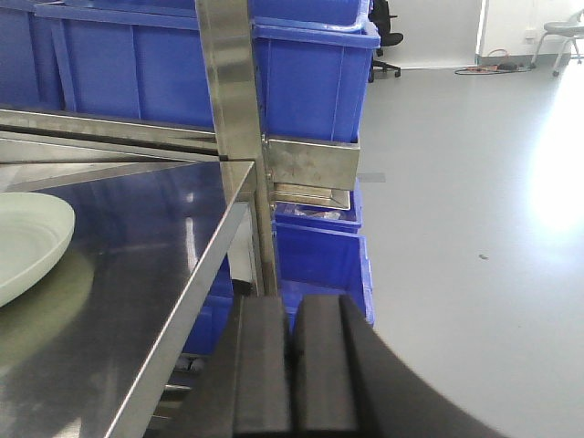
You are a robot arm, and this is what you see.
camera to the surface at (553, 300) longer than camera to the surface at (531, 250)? No.
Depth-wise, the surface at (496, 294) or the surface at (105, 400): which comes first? surface at (105, 400)
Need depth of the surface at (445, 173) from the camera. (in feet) 7.5
